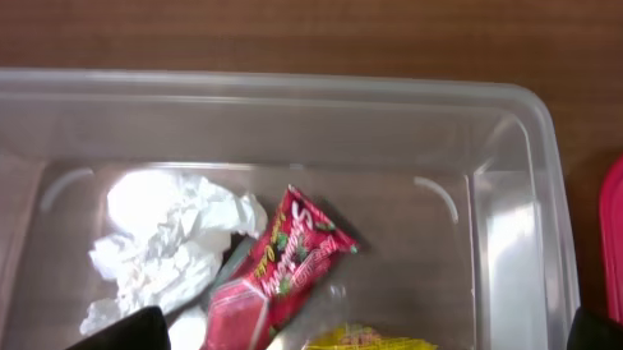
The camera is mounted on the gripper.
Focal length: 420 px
<question>If something is placed just right of the yellow wrapper at column 352, row 341 in the picture, is it on the side of the yellow wrapper at column 352, row 341 that faces the red wrapper at column 257, row 302?</question>
<answer>no</answer>
<question>If you subtract the horizontal image position of the yellow wrapper at column 352, row 341 from that of the red wrapper at column 257, row 302, measured from the left edge, is the result positive?</question>
<answer>no</answer>
